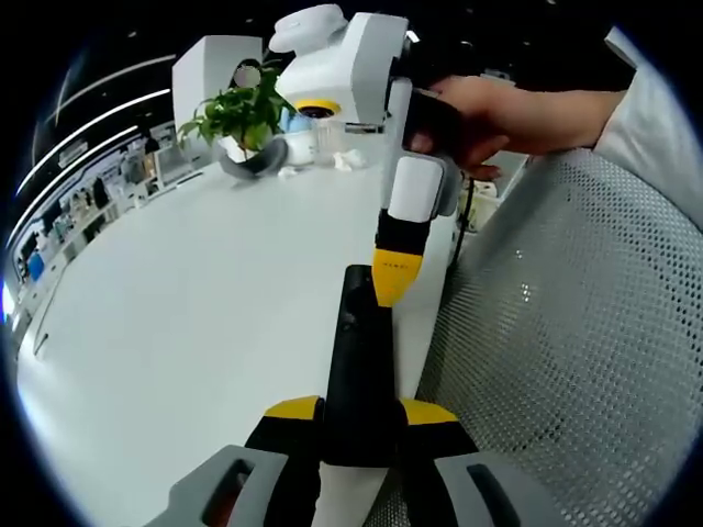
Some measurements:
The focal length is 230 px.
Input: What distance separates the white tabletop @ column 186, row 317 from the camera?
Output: 16.8 cm
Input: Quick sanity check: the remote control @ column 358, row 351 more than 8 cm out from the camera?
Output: Yes
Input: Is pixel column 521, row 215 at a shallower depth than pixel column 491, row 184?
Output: Yes
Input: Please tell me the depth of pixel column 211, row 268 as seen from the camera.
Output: 22.1 cm
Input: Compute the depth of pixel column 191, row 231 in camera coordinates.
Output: 29.8 cm
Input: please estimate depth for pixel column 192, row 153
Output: 187.2 cm
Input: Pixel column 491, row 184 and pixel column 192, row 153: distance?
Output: 301.8 cm
